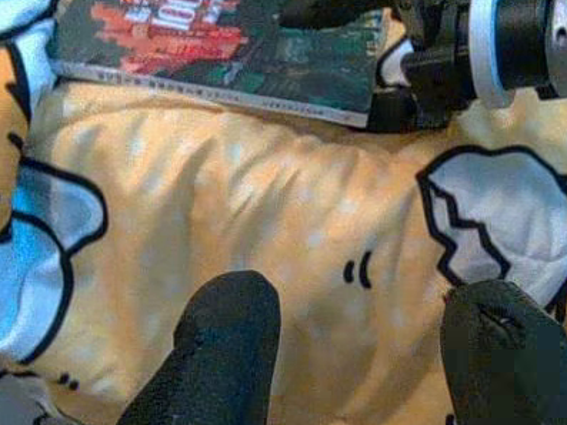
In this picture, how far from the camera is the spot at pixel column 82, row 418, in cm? It's 39.2 centimeters away.
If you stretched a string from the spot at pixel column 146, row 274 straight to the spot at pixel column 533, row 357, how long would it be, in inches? It's about 11.1 inches.
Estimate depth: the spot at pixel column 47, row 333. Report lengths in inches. That's 13.3 inches.
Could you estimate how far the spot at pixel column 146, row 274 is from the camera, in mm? Around 333 millimeters.
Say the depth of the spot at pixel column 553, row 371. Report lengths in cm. Looks like 6.9 centimeters.
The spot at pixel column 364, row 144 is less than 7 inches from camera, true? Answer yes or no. no
